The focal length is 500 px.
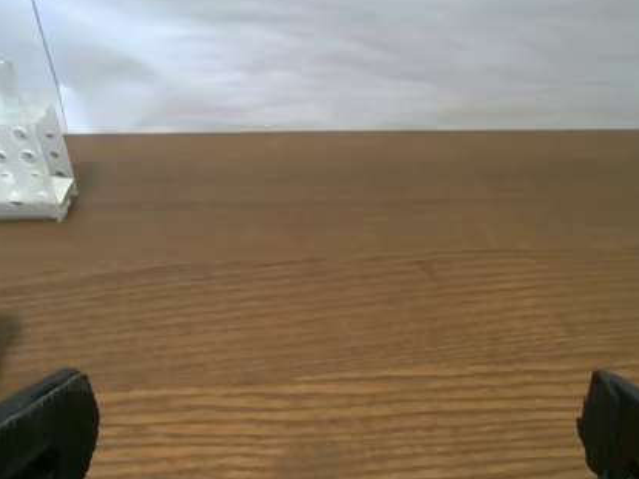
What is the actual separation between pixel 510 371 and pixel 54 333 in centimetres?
29.6

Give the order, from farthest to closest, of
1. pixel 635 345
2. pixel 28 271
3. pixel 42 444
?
pixel 28 271 > pixel 635 345 > pixel 42 444

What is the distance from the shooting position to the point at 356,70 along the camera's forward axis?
0.592 m

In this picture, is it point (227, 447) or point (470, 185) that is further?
point (470, 185)

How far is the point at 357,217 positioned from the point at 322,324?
0.473 feet

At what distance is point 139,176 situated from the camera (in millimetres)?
514

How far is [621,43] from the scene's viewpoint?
1.996 feet

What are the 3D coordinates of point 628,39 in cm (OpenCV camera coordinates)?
(38.3, -24.8, 60.5)

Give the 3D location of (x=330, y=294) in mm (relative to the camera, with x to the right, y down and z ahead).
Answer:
(8, 41, 373)

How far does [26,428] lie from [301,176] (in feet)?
1.504

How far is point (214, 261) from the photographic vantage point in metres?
0.404

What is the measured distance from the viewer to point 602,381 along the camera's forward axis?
0.085m

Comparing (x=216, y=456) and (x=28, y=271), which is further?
(x=28, y=271)

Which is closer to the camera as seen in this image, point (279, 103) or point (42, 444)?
point (42, 444)

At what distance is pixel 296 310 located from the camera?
0.359 m

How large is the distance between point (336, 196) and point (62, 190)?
243 millimetres

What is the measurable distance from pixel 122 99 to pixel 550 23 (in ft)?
1.659

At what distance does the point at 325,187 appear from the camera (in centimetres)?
50.9

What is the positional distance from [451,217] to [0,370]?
0.369 m

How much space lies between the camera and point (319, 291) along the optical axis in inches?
14.79

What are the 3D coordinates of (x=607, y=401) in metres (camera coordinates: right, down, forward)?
(0.049, 0.027, 0.082)

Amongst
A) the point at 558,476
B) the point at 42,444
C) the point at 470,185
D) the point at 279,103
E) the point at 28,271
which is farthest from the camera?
the point at 279,103

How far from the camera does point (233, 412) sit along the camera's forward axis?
0.940 feet
